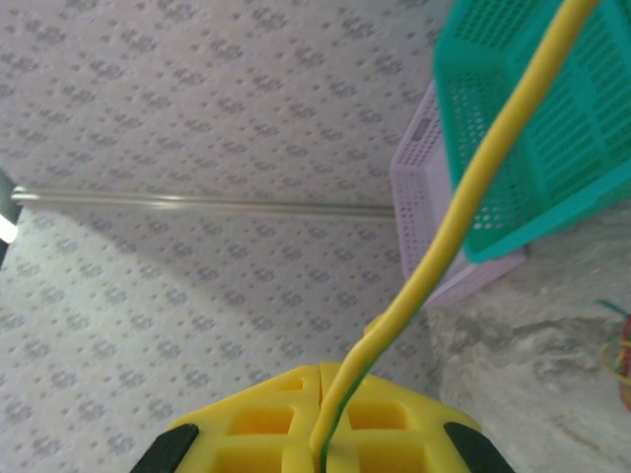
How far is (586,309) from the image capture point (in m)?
0.418

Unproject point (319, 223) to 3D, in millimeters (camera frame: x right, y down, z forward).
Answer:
(8, -35, 988)

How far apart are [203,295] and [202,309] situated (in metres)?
0.034

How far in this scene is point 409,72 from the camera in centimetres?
63.9

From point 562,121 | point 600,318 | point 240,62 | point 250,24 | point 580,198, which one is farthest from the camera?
point 240,62

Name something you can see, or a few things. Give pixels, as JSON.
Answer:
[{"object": "yellow cable", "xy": [473, 196]}]

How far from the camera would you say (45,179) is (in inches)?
34.51

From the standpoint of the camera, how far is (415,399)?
0.071 metres

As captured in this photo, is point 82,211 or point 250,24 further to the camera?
point 82,211

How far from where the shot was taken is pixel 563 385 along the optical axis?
0.446m

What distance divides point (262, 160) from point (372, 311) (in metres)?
0.427

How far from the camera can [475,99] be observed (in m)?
0.552

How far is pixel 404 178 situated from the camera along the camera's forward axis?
83.4 centimetres

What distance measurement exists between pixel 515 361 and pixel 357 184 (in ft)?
1.740

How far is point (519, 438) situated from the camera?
52.1cm

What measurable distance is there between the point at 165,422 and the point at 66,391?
0.204 metres

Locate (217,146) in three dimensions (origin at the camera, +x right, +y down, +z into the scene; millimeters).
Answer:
(-205, -187, 792)

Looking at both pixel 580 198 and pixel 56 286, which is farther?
pixel 56 286
